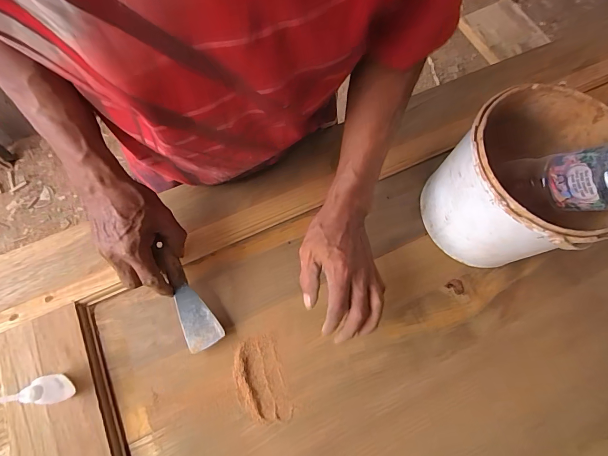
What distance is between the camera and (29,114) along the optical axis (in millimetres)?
360

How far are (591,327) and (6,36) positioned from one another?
27.78 inches

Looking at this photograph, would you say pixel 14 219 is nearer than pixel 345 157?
No

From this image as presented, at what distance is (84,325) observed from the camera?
46.1 centimetres

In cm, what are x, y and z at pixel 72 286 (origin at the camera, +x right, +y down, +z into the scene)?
(-31.2, 7.7, 47.2)

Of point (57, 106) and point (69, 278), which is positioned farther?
point (69, 278)

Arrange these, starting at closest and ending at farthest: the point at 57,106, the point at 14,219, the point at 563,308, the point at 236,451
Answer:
1. the point at 57,106
2. the point at 236,451
3. the point at 563,308
4. the point at 14,219

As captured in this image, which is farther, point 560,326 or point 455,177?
point 560,326

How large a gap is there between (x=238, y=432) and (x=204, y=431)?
4.2 cm

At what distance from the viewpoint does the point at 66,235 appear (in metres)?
0.486

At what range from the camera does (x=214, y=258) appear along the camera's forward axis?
49.0 cm

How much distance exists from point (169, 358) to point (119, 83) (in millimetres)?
347

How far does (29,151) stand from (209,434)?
4.940 ft

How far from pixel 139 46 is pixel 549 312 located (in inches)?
22.38

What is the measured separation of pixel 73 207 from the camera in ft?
4.453

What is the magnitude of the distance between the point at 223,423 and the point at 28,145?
4.980 ft

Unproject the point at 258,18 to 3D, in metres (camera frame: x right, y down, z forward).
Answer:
(-0.029, -0.136, 0.211)

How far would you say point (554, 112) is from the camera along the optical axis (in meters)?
0.391

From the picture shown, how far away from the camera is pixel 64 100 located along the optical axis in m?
0.358

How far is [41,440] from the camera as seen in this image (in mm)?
422

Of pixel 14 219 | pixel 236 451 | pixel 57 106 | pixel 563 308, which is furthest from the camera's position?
pixel 14 219

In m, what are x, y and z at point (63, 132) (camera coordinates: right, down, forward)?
(-0.255, -0.103, 0.362)

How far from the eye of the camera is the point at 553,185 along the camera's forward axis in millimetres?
342
